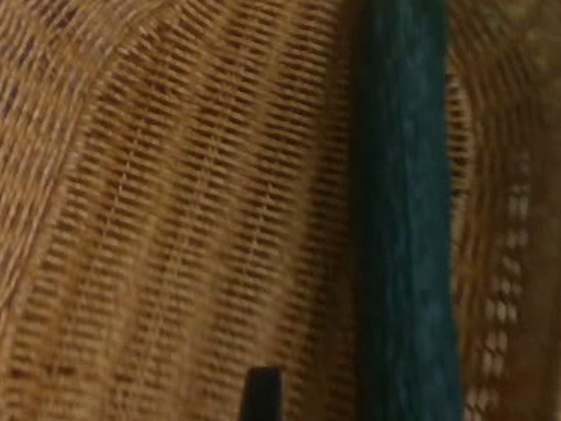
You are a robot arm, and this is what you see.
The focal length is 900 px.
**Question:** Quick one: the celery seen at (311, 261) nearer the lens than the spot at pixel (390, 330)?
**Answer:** I can't spot any celery.

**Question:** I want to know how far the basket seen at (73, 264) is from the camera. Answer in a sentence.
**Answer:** It's roughly 0.384 m from the lens.

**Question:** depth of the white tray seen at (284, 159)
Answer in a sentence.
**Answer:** I can't find the white tray in this picture.

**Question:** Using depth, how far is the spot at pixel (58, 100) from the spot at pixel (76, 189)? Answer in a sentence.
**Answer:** The distance is about 0.042 m.

